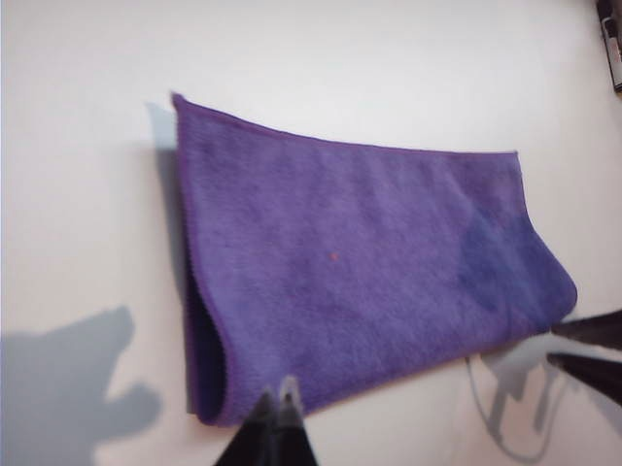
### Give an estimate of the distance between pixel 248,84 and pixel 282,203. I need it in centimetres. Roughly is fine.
roughly 7 cm

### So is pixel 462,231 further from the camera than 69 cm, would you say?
no

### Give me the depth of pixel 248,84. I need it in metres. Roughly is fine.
Approximately 0.25 m.

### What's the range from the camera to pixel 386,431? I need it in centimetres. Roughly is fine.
Approximately 26 cm.

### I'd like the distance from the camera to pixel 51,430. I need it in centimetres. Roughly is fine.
The depth is 17 cm.

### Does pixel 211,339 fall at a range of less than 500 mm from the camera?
yes

